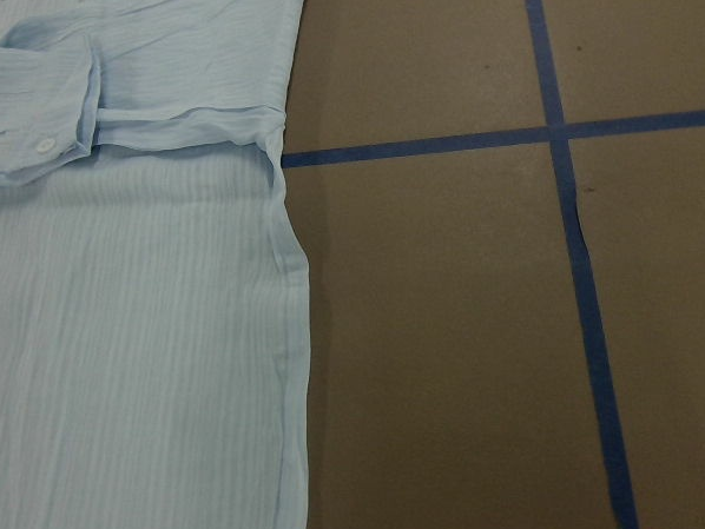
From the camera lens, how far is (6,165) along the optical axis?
35.6 centimetres

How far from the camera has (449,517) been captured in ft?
0.800

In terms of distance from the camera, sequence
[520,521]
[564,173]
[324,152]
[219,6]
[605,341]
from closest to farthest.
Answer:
[520,521], [605,341], [564,173], [324,152], [219,6]

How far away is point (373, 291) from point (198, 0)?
0.255m

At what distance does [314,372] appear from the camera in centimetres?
27.7

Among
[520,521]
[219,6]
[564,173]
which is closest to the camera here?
[520,521]

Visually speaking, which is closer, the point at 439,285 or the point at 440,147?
the point at 439,285

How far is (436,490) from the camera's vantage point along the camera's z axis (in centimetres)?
24.8

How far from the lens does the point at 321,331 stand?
28.4 centimetres

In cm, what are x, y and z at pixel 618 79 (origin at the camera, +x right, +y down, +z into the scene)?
(15.2, -10.6, 31.2)

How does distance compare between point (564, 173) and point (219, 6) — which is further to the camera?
point (219, 6)

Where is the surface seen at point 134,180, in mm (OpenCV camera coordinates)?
(-133, -51, 333)

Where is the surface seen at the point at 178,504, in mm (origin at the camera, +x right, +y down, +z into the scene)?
(-84, 116, 263)

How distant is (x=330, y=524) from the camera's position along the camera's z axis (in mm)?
250

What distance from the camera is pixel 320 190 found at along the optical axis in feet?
1.035

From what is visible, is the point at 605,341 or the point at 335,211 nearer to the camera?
the point at 605,341

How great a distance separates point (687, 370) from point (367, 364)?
148 millimetres

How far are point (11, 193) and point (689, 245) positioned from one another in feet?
1.299

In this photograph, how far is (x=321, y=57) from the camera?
1.154 feet

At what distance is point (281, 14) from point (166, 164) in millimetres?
125

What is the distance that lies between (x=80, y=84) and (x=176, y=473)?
10.49 inches

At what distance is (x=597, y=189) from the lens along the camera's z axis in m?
0.289

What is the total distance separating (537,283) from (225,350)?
164 millimetres
